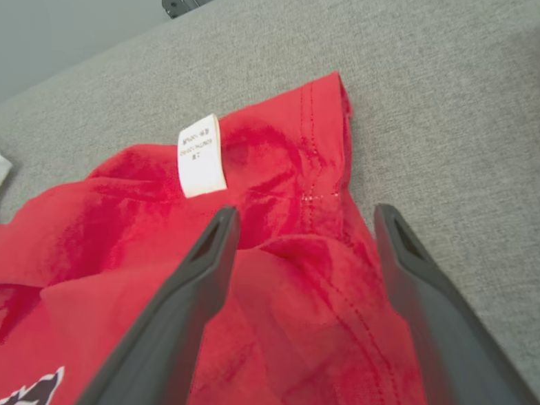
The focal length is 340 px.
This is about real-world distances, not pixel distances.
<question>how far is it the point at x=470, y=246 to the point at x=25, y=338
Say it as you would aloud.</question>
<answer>Twenty-two centimetres.</answer>
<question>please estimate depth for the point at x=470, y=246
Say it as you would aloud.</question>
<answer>Twelve centimetres.</answer>
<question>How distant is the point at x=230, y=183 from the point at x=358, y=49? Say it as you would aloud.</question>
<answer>Ten centimetres.</answer>
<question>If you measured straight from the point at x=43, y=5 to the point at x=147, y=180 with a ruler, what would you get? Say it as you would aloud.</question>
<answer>Fifty-six centimetres.</answer>
